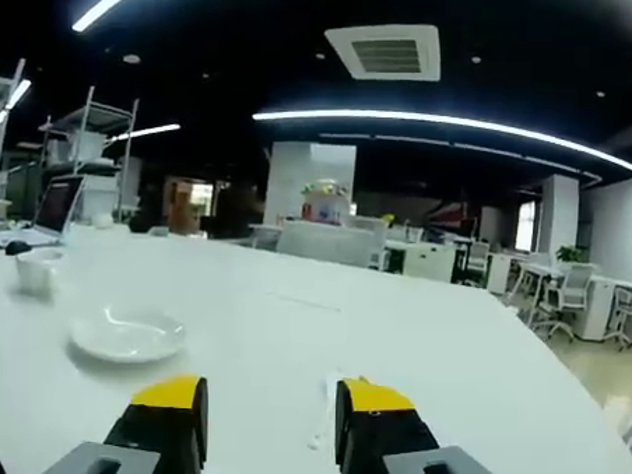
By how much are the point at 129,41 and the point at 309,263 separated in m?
3.12

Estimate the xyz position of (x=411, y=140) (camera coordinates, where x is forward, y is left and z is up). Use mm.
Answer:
(5085, -1813, 1765)

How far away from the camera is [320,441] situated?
8.00 inches

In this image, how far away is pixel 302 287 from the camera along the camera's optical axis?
74.1 cm

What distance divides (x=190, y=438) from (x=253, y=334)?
1.181 ft

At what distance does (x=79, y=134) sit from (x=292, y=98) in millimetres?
2837

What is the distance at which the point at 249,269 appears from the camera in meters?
0.88

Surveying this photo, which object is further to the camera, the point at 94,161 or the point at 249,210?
the point at 249,210

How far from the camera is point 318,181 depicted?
4.49m

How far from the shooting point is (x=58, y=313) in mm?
299

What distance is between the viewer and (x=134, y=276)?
58.6 cm

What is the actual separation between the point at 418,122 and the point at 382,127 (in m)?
0.68

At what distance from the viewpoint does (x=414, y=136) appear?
16.036 ft

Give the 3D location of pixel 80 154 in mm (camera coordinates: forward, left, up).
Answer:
(2107, 2238, 835)

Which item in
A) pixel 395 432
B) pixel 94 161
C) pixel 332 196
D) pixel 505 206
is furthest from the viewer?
pixel 505 206

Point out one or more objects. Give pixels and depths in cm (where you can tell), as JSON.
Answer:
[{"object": "cup", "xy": [39, 270], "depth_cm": 31.0}, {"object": "small white spoon", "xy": [330, 396]}]

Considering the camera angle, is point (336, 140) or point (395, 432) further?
point (336, 140)

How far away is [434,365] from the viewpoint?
368 millimetres
